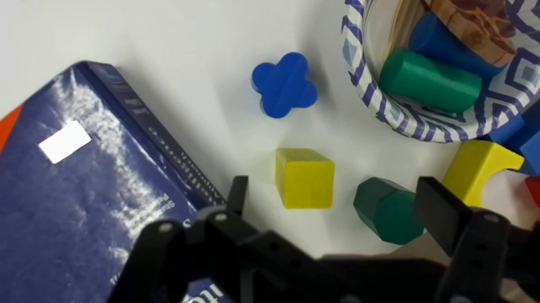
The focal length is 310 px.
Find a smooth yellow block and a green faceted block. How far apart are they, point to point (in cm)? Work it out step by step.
Smooth yellow block: pixel (309, 184), depth ≈ 19.5 cm
Green faceted block: pixel (397, 219), depth ≈ 21.6 cm
Gap in the image plane ≈ 6.9 cm
Depth gap = 21.6 - 19.5 = 2.1 cm
Total distance = √(gap in the image plane² + depth gap²) = √(6.9² + 2.1²) = 7.2 cm
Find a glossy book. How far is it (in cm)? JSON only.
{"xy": [101, 193], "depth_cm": 18.8}
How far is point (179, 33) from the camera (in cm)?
22.5
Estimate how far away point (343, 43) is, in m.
0.20
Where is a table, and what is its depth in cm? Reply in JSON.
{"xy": [202, 25], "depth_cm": 22.6}
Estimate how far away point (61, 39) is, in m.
0.22
